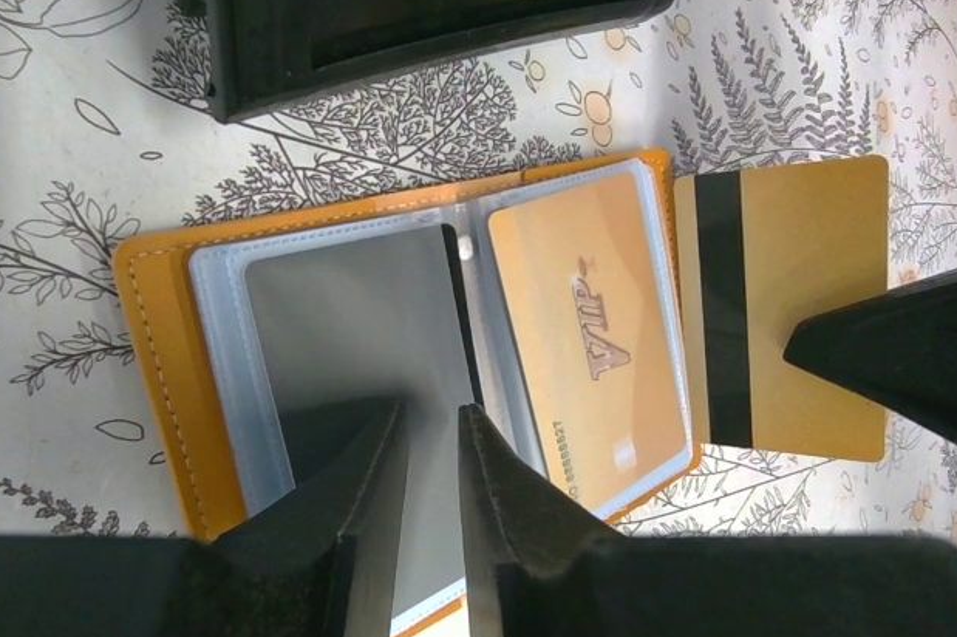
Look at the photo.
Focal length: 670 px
1. If the photo is flipped horizontally, on which side of the tan credit card at [572, 255] would the grey card at [354, 302] appear: right or left?
Right
2. Which side of the tan credit card at [572, 255] is the grey card at [354, 302] on, right or left?
Left
